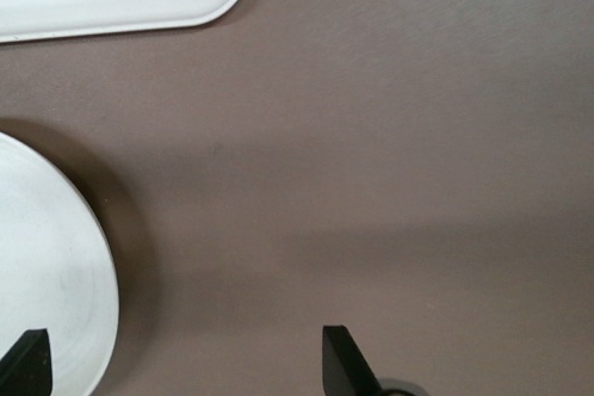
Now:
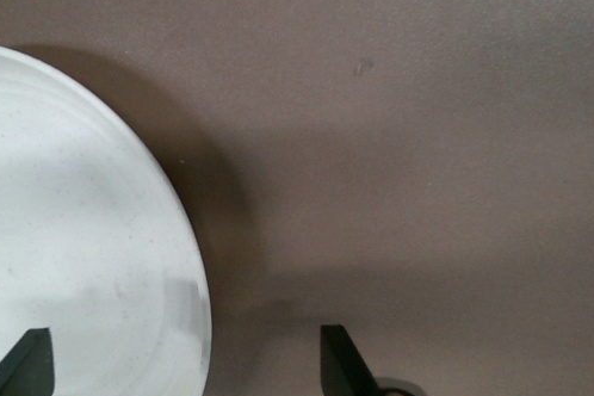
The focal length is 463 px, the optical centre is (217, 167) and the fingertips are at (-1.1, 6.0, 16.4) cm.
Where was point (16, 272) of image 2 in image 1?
out of view
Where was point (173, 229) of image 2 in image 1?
[98, 243]
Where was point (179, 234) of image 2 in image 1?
[102, 247]
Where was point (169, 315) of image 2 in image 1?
[96, 301]
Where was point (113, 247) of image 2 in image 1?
[59, 254]
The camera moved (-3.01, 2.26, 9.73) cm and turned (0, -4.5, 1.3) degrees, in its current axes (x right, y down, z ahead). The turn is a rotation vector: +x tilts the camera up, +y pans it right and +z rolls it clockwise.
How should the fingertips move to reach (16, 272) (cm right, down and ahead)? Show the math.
Same point in image 1: out of view, so can't triangulate
Estimated depth ≈ 20.7 cm
Right of the camera = (x − centre x) × depth ÷ focal length = (16 − 217) × 20.7 ÷ 463 = -9.0 cm
Down from the camera = (y − centre y) × depth ÷ focal length = (272 − 167) × 20.7 ÷ 463 = 4.7 cm
Offset = (right, down, depth) − fingertips = (-9.0, 4.7, 20.7) − (-1.1, 6.0, 16.4) = (-7.9, -1.3, 4.3) cm
Between the fingers? no
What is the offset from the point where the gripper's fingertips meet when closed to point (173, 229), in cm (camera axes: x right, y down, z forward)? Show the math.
Same point in image 1: (98, 243)
Lens distortion: small
Corrected for the turn = (98, 243) rotated by (0, 4.5, -1.3) degrees = (138, 244)
Shift in x = 138 − 173 = -35 px
Pixels from centre = 138 − 217 = -79 px
Depth = (focal length × move right − pixels from centre × move ahead) ÷ shift = (463 × (-3.01) − (-79) × 9.73) ÷ (-35) = (-1393.63 − (-768.67)) ÷ (-35) = -624.96 ÷ (-35) = 17.9 cm
Right of the camera = (x − centre x) × depth ÷ focal length = (173 − 217) × 17.9 ÷ 463 = -1.7 cm
Down from the camera = (y − centre y) × depth ÷ focal length = (229 − 167) × 17.9 ÷ 463 = 2.4 cm
Offset = (right, down, depth) − fingertips = (-1.7, 2.4, 17.9) − (-1.1, 6.0, 16.4) = (-0.6, -3.6, 1.5) cm
Between the fingers? no
